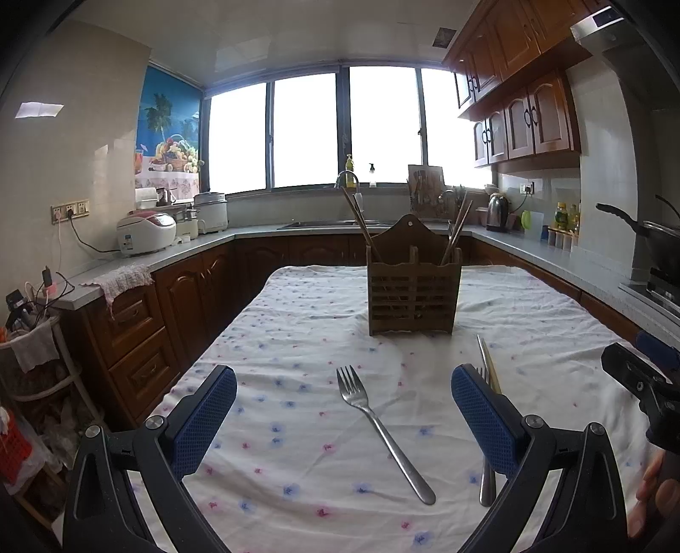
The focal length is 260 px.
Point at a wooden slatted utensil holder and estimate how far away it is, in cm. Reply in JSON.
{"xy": [412, 290], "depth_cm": 39.0}
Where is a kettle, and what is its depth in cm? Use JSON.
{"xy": [497, 214], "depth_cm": 136.2}
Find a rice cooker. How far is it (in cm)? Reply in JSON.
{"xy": [143, 231], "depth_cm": 98.9}
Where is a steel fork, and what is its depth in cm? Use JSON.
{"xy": [352, 390], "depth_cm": 28.5}
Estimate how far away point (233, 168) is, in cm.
205.2
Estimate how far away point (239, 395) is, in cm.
27.7
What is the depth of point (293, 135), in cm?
194.3
